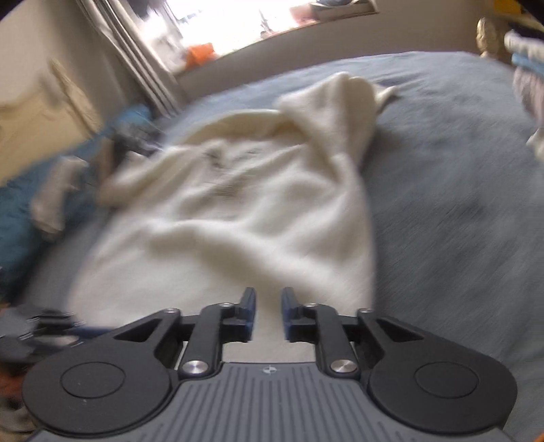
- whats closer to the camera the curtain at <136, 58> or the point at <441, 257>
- The point at <441, 257>.
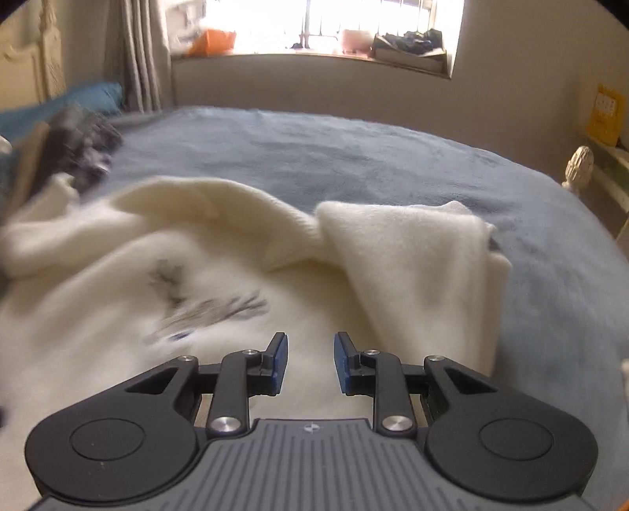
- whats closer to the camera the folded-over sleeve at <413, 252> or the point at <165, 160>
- The folded-over sleeve at <413, 252>.
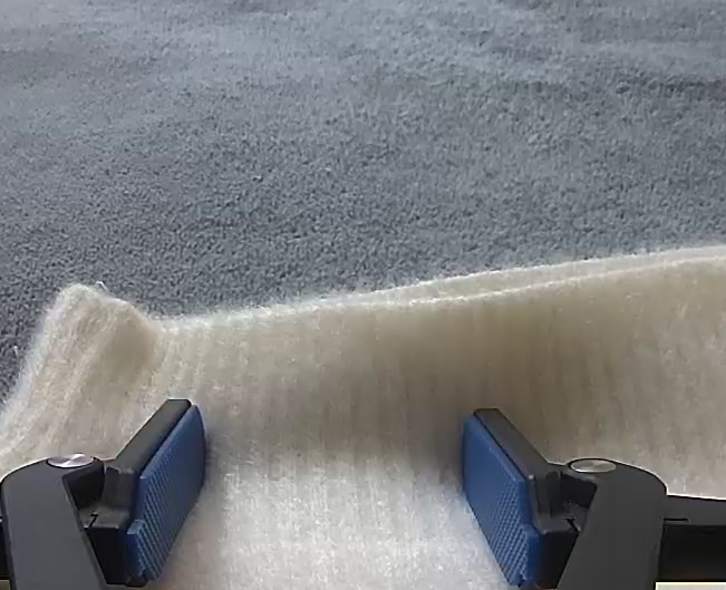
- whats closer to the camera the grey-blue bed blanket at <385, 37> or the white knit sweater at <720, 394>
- The white knit sweater.
